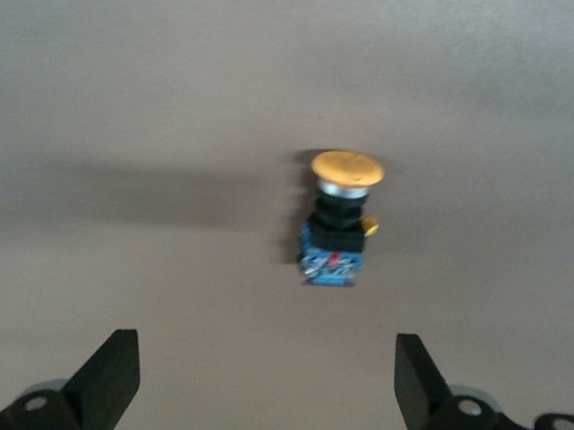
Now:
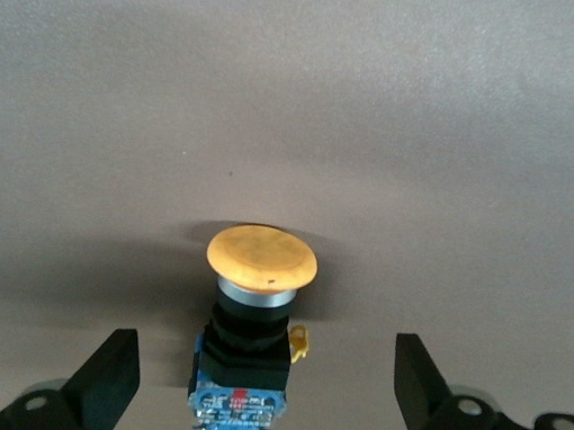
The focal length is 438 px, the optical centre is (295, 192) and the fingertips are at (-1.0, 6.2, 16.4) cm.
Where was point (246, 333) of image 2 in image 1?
[338, 216]
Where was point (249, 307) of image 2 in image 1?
[339, 199]
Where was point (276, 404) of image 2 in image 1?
[357, 263]
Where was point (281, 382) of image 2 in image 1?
[360, 248]
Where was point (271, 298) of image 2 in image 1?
[355, 192]
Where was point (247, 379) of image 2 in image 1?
[339, 246]
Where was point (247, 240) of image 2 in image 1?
[336, 158]
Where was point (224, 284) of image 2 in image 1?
[324, 184]
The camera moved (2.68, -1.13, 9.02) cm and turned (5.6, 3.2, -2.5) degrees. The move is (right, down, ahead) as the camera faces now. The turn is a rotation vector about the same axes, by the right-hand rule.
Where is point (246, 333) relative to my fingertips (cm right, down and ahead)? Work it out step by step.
In image 1: (338, 216)
Lens distortion: small
Without the rotation = (338, 216) rotated by (-5.6, -3.2, 2.5) degrees = (312, 260)
Disparity in y = 260 - 333 = -73 px
Pixels from centre = 260 - 192 = 68 px
Depth = (focal length * move down - pixels from centre * move ahead) / disparity = (438 * (-1.13) - 68 * 9.02) / (-73) = (-494.94 - 613.36) / (-73) = -1108.3 / (-73) = 15.2 cm
Right of the camera = (x - centre x) * depth / focal length = (246 - 295) * 15.2 / 438 = -1.7 cm
Down from the camera = (y - centre y) * depth / focal length = (333 - 192) * 15.2 / 438 = 4.9 cm
From the fingertips = (right, down, depth) - fingertips = (-1.7, 4.9, 15.2) - (-1.0, 6.2, 16.4) = (-0.7, -1.3, -1.2) cm
Between the fingers? maybe
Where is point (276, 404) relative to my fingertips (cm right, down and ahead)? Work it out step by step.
In image 1: (357, 263)
Lens distortion: small
Without the rotation = (357, 263) rotated by (-5.6, -3.2, 2.5) degrees = (329, 309)
Disparity in y = 309 - 404 = -95 px
Pixels from centre = 309 - 192 = 117 px
Depth = (focal length * move down - pixels from centre * move ahead) / disparity = (438 * (-1.13) - 117 * 9.02) / (-95) = (-494.94 - 1055.34) / (-95) = -1550.28 / (-95) = 16.3 cm
Right of the camera = (x - centre x) * depth / focal length = (276 - 295) * 16.3 / 438 = -0.7 cm
Down from the camera = (y - centre y) * depth / focal length = (404 - 192) * 16.3 / 438 = 7.9 cm
From the fingertips = (right, down, depth) - fingertips = (-0.7, 7.9, 16.3) - (-1.0, 6.2, 16.4) = (0.3, 1.7, -0.1) cm
Between the fingers? maybe
